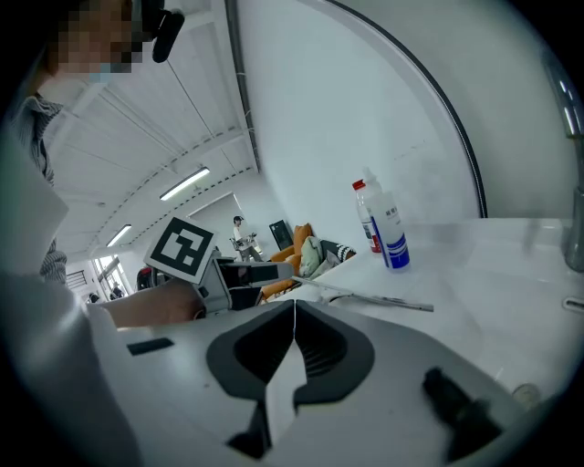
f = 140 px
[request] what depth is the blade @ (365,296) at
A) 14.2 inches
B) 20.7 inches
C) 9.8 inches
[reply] C)
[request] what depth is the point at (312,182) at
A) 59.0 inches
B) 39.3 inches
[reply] B)
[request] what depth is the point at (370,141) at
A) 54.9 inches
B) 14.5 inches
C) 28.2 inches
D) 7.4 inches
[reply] B)
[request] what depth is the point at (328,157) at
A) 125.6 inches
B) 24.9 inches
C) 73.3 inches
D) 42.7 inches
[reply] B)
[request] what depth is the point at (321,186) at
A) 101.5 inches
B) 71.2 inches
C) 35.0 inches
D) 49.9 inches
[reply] C)
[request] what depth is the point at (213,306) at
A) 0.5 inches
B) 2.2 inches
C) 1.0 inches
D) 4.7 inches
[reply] D)
